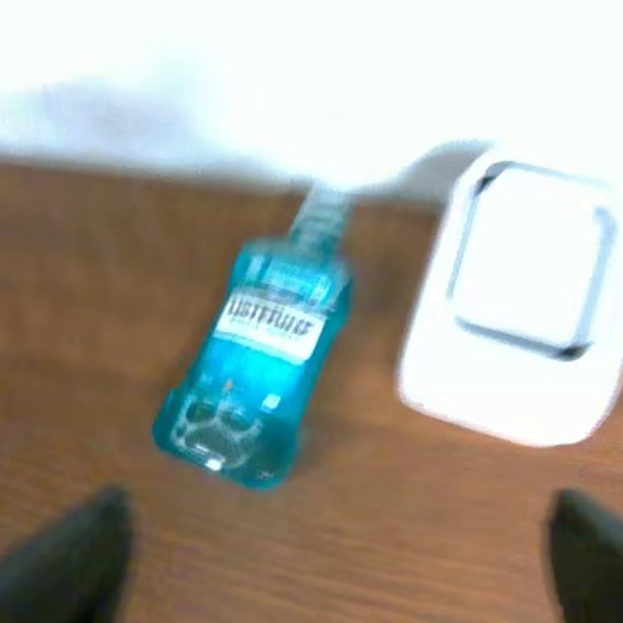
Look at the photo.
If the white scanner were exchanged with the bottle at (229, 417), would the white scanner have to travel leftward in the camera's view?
yes
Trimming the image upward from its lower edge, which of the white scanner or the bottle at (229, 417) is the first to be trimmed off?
the bottle
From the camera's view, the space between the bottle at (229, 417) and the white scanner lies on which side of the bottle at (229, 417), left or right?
right
